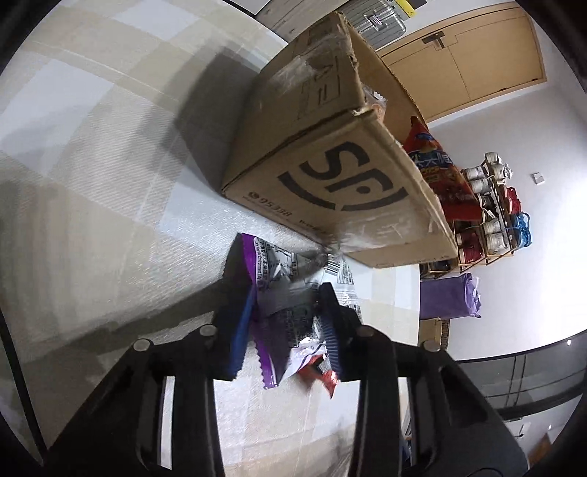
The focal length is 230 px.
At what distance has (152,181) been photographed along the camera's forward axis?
0.10m

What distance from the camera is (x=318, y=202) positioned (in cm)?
12.4

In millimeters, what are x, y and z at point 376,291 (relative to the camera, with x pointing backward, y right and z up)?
(-242, 97, -67)

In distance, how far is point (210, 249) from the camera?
0.12 m

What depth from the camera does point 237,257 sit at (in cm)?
13.3

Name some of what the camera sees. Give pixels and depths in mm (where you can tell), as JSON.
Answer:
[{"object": "shoe rack", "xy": [491, 205]}, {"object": "SF cardboard box", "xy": [323, 176], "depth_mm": 102}]

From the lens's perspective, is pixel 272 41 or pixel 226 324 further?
pixel 272 41

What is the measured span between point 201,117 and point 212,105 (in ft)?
0.06

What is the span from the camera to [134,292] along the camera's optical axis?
0.287ft

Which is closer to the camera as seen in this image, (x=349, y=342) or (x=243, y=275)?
(x=349, y=342)

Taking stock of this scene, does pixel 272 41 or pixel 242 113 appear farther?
pixel 272 41

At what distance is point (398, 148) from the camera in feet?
0.26

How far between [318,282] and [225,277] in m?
0.06

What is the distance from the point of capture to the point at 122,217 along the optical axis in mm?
90

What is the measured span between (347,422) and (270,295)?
176 millimetres

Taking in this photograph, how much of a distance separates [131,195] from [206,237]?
5.0cm

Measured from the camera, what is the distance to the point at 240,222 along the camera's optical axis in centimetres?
14.1

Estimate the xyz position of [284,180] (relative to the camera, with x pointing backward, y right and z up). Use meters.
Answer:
(-0.109, -0.004, 0.026)
